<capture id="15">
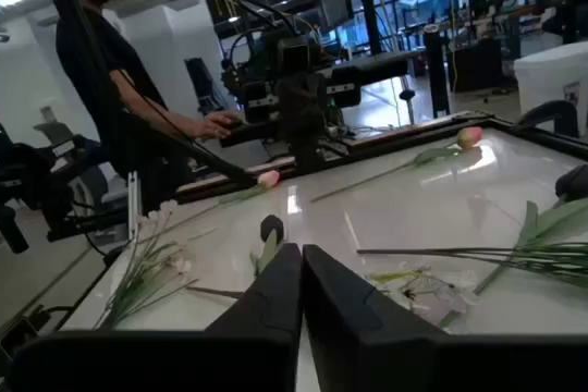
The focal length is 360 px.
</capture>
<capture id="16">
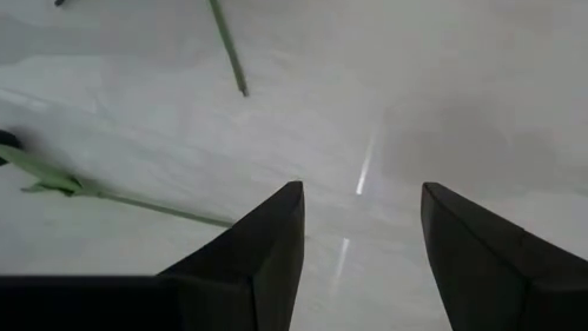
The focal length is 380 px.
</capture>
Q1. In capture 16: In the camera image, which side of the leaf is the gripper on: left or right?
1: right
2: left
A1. 1

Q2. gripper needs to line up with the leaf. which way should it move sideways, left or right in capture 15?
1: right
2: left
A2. 1

